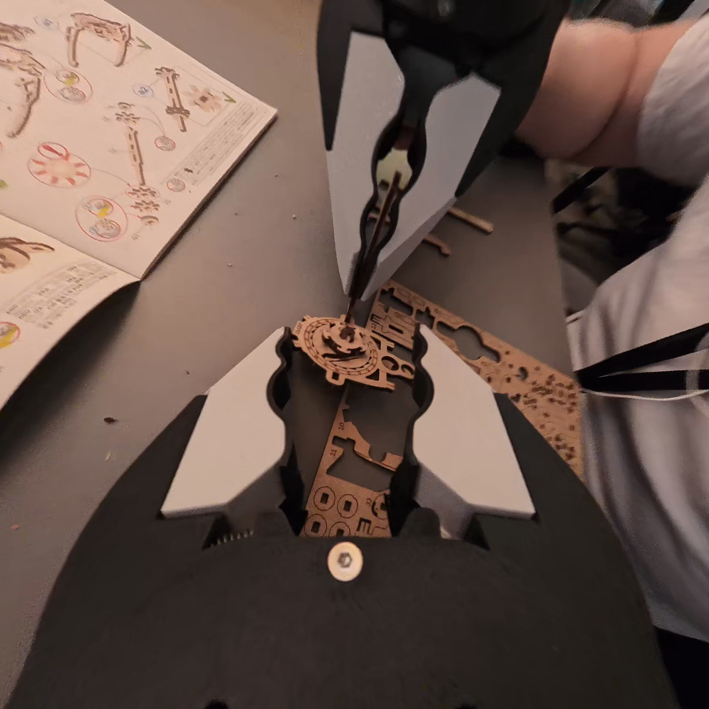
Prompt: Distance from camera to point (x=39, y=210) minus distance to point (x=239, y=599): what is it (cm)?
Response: Roughly 8.6 cm.

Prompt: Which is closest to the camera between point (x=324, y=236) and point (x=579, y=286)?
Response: Point (x=324, y=236).

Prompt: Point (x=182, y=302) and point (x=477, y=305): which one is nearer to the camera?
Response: Point (x=182, y=302).

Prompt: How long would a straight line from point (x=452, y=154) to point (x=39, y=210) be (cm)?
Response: Roughly 18.3 cm.

